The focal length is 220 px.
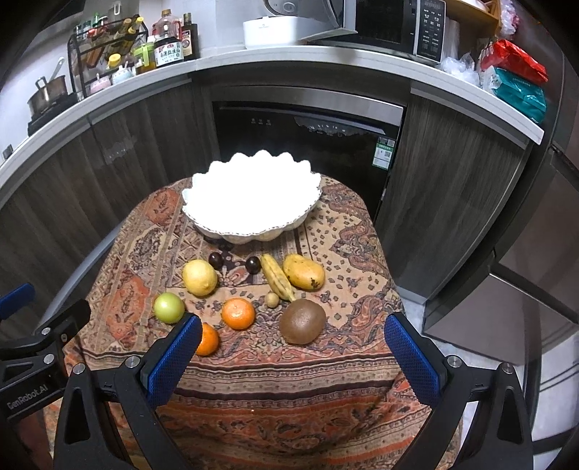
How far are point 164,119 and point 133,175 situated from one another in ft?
0.65

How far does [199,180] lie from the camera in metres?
0.47

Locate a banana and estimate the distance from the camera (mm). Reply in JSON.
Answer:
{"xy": [276, 278], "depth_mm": 336}

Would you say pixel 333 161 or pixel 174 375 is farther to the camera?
pixel 333 161

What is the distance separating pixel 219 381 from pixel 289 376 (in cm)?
9.4

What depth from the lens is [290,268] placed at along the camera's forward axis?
0.35 meters

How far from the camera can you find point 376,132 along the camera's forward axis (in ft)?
1.53

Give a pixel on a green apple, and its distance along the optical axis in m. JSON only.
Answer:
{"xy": [169, 307], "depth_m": 0.286}

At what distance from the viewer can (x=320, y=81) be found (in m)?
0.43

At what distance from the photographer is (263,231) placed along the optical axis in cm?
34.7

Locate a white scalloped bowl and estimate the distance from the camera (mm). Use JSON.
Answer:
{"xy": [252, 202], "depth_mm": 494}

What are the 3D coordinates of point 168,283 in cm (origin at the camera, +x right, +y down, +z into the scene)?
(-22.1, 6.2, 35.2)

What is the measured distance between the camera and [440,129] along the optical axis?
0.37 m

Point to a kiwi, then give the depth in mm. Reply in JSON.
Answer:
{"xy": [302, 320], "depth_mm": 272}

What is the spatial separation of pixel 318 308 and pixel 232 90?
0.66 metres

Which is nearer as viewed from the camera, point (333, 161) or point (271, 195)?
point (271, 195)

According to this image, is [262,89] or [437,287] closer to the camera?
[262,89]

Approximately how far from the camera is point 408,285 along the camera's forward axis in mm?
789

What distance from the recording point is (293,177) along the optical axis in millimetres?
504

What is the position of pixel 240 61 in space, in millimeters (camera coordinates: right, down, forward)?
(-142, -509, 435)

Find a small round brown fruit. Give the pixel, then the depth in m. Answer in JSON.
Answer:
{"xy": [271, 300], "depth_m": 0.322}

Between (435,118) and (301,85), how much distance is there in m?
0.34

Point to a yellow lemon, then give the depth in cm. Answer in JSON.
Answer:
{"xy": [199, 278], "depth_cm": 31.3}
